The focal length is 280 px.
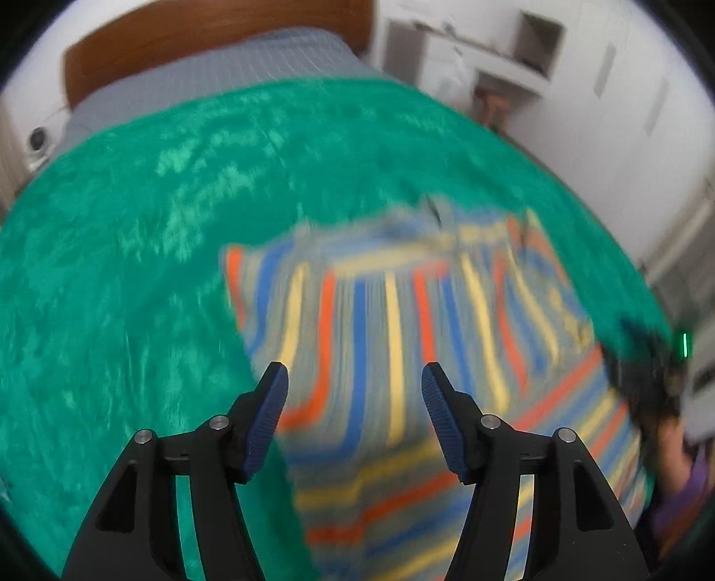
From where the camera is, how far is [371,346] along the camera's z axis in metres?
0.203

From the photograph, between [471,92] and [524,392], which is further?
[471,92]

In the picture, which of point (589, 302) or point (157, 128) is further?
point (157, 128)

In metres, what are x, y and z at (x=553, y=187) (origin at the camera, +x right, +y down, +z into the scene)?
(0.381, -0.206, 0.390)

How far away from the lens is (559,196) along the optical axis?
0.374 m

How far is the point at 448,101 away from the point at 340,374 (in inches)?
64.79

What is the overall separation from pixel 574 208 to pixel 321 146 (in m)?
0.459

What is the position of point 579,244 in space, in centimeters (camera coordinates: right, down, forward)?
(35.7, -8.1, 32.0)

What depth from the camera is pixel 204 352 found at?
18.6cm

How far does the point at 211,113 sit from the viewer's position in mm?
474

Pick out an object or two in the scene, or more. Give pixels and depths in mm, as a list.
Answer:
- sweater (402, 339): 208 mm

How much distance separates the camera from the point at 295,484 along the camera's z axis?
143 mm

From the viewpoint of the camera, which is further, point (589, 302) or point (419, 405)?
point (589, 302)

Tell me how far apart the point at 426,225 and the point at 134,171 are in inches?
19.19

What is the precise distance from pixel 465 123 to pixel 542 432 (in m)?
0.613

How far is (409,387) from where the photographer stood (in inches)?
7.42

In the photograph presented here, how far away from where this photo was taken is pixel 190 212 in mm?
273

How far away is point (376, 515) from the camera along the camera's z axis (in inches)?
5.38
